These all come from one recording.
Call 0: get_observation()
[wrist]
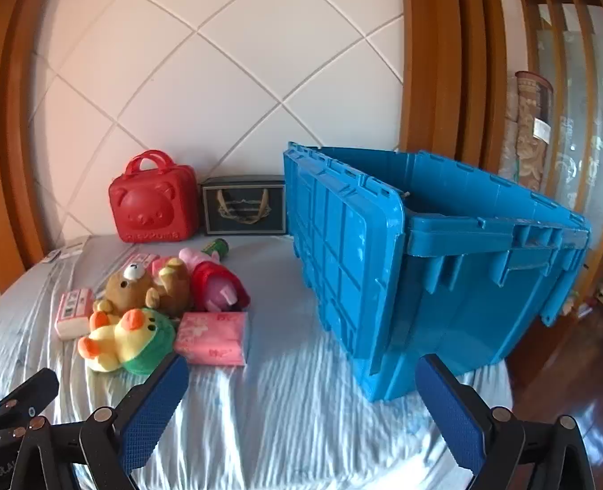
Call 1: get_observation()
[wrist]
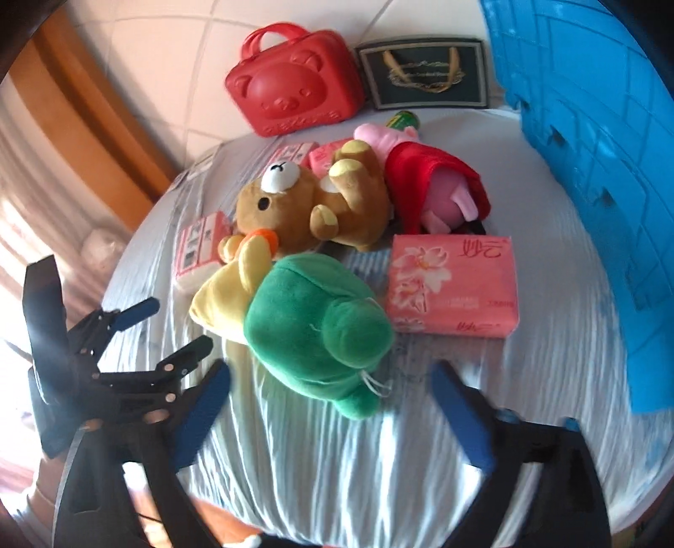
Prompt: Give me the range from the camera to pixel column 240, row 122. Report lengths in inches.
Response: 26.7 in

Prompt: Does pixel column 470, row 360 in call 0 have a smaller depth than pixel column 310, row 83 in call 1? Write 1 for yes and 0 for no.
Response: 1

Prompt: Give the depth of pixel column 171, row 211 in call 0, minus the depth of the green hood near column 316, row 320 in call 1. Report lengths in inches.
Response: 23.5 in

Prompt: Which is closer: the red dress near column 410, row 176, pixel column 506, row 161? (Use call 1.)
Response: The red dress near column 410, row 176

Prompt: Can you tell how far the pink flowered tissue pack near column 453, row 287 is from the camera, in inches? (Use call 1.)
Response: 7.4 in

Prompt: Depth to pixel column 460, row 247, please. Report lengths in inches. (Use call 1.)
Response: 8.0 in

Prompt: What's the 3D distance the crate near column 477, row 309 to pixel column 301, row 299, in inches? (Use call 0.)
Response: 14.5 in

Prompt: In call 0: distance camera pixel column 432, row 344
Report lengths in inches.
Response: 11.1 in

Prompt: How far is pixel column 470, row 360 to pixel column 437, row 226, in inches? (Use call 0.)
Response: 11.6 in

